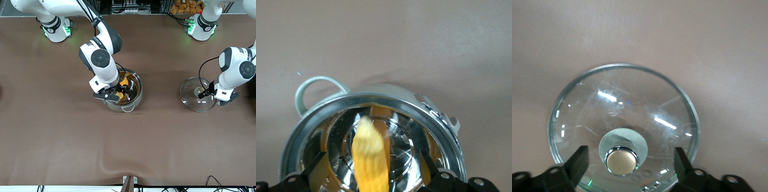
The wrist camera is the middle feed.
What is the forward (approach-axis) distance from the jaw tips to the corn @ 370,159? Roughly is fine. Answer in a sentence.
Counting only the direction the gripper points, the corn @ 370,159 is ahead of the jaw tips by 2 cm.
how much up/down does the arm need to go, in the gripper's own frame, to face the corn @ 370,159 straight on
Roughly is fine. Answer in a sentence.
In the gripper frame, the corn @ 370,159's up/down displacement from the approach line is 2 cm down.
